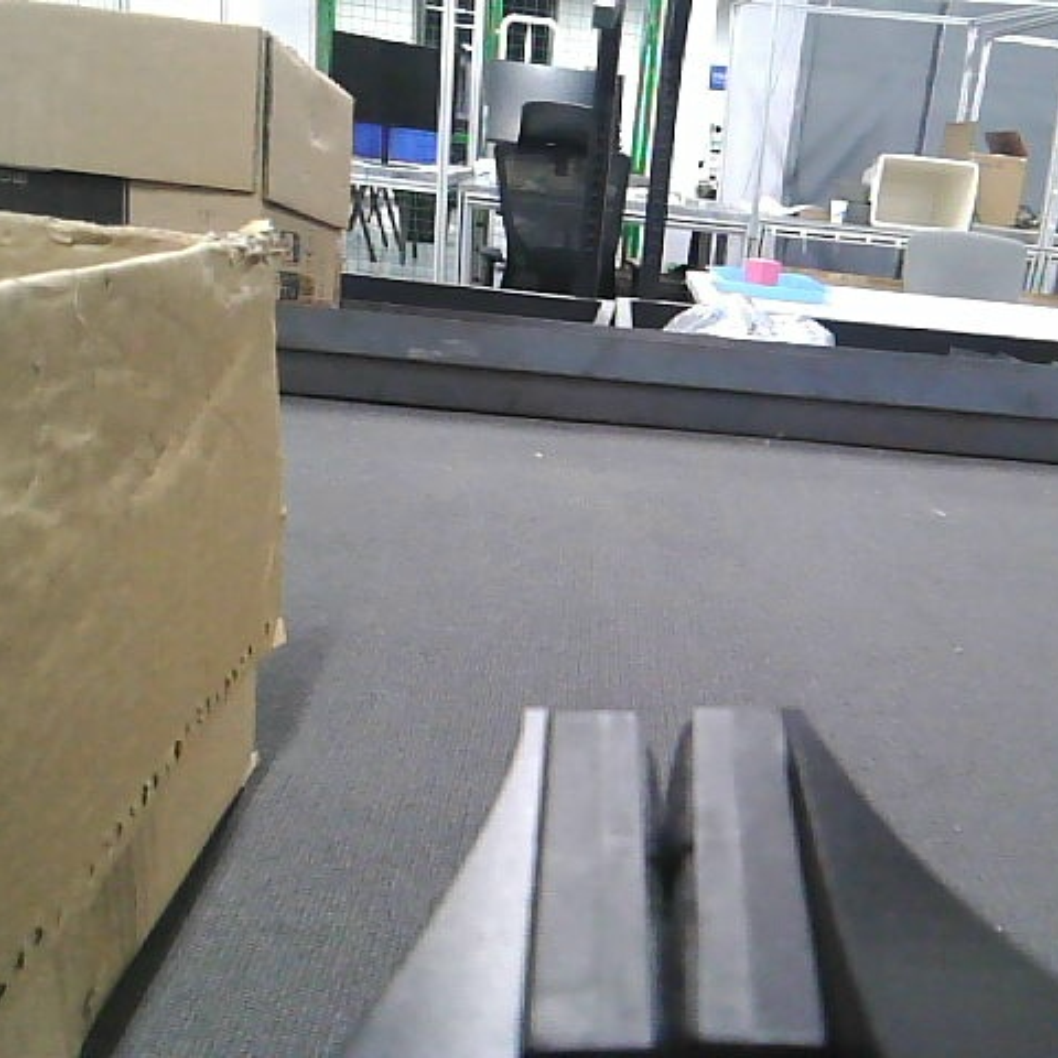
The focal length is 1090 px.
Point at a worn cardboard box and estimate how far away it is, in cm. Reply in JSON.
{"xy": [117, 347], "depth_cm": 24.7}
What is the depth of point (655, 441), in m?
0.93
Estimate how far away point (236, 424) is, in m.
0.33
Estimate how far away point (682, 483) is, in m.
0.81
